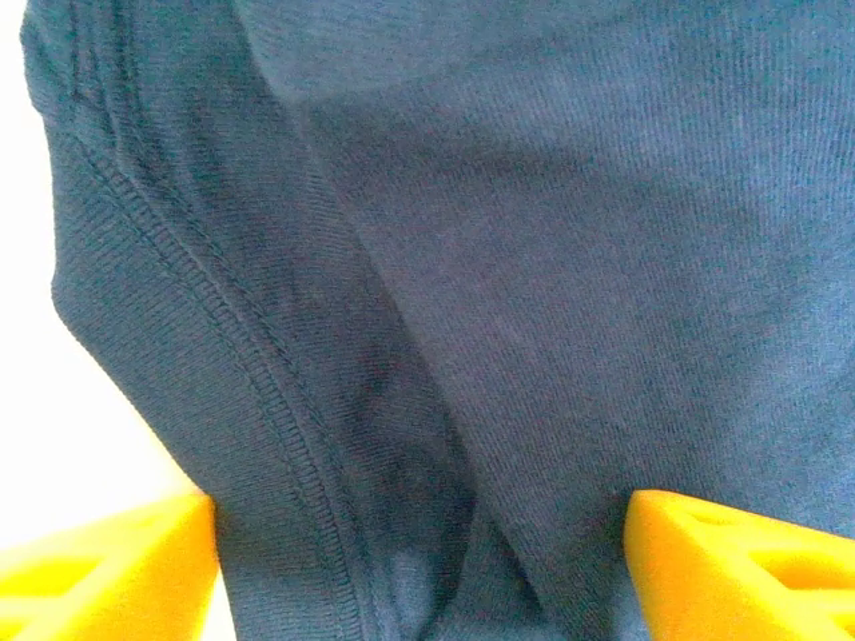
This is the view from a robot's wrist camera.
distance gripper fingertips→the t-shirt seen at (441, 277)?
1.7 in
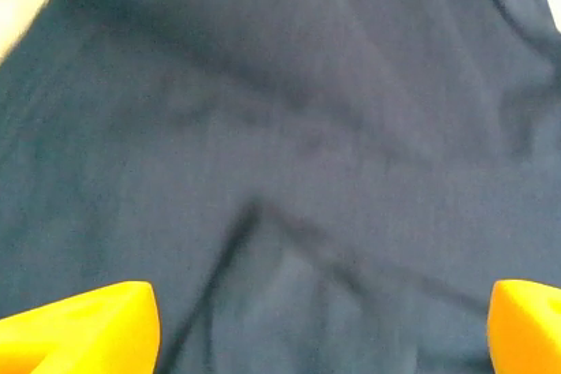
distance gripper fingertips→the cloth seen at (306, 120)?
4.2 in
